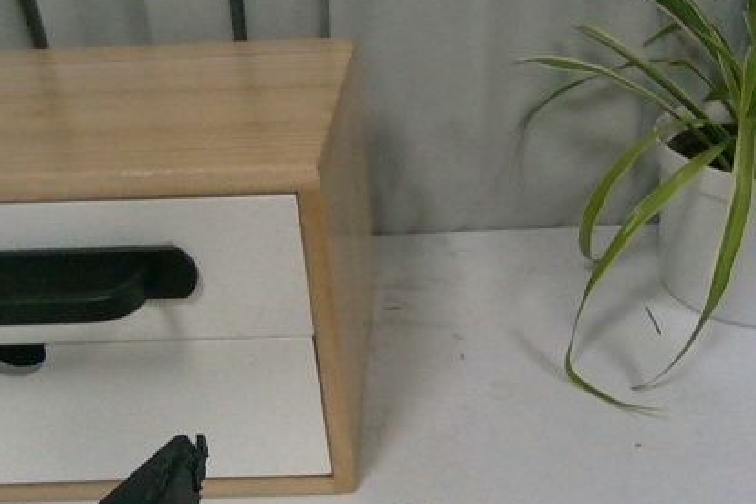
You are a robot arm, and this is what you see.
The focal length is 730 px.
the handle at 6,285 distance along gripper axis = 20.5 cm
the handle at 6,285 horizontal side vs hand = left
